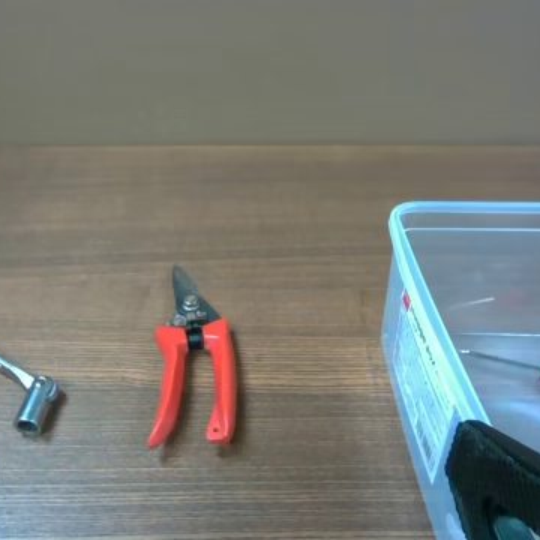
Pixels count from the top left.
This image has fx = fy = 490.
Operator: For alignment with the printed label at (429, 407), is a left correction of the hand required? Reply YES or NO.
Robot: NO
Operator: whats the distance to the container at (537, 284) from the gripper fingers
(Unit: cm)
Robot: About 29.5cm straight-line.
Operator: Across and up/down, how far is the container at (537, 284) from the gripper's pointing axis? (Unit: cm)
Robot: The in-plane displacement from the gripper axis to the container at (537, 284) amounts to 20.1cm to the right and 7.1cm down.
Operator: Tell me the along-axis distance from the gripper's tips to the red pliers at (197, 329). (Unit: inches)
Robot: 8.5in along the approach axis.
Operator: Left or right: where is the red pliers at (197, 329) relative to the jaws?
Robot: It's left for the red pliers at (197, 329).
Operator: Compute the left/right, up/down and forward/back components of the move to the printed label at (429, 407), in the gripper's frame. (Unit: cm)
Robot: It's 8.9cm to the right, 7.2cm down and 9.1cm forward.
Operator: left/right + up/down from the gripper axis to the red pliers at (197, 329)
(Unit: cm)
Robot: In gripper coordinates, pointing the fingers straight at the red pliers at (197, 329) calls for a shift of 1.9cm to the left and 11.3cm down.
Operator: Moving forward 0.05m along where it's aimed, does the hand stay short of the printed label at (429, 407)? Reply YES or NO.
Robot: YES
